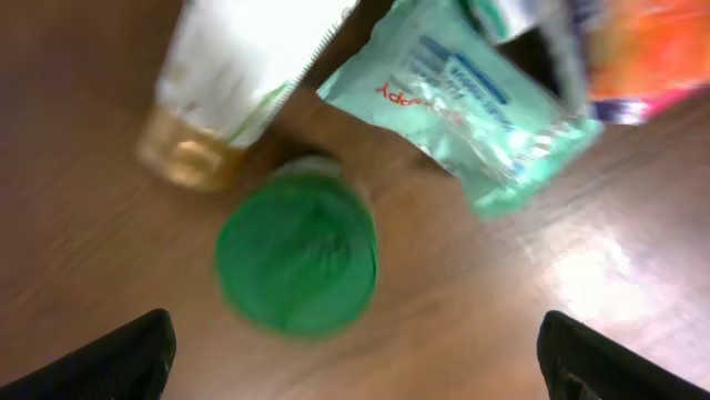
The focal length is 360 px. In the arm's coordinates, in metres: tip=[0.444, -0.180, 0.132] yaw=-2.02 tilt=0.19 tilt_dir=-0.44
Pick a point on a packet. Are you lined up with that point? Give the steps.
Packet: pixel (427, 83)
Going straight down, the gripper lands at: (352, 262)
Offset right in the picture ≈ 0.034 m
Offset up in the picture ≈ 0.068 m
Picture right, in the arm's axes = (cos(yaw), sin(yaw)) = (cos(-2.02), sin(-2.02)) = (-0.434, -0.901)
Picture up, in the arm's axes = (-sin(yaw), cos(yaw)) = (0.901, -0.434)
Move = offset right * picture right + offset up * picture up = 0.034 * (-0.434, -0.901) + 0.068 * (0.901, -0.434) = (0.047, -0.060) m
Goal = tip + move = (0.444, -0.180) + (0.047, -0.060) = (0.491, -0.240) m
Distance to move = sqrt(0.047^2 + (-0.060)^2) = 0.076 m
Lined up (within 0.02 m)? 0.076 >= 0.02, so no
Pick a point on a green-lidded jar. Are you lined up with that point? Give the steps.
Green-lidded jar: pixel (296, 242)
Going straight down, the gripper lands at: (352, 262)
Offset right in the picture ≈ -0.021 m
Offset up in the picture ≈ 0.007 m
Picture right, in the arm's axes = (cos(yaw), sin(yaw)) = (cos(-2.02), sin(-2.02)) = (-0.434, -0.901)
Picture up, in the arm's axes = (-sin(yaw), cos(yaw)) = (0.901, -0.434)
Move = offset right * picture right + offset up * picture up = -0.021 * (-0.434, -0.901) + 0.007 * (0.901, -0.434) = (0.015, 0.016) m
Goal = tip + move = (0.444, -0.180) + (0.015, 0.016) = (0.459, -0.164) m
Distance to move = sqrt(0.015^2 + 0.016^2) = 0.022 m
Lined up (within 0.02 m)? 0.022 >= 0.02, so no
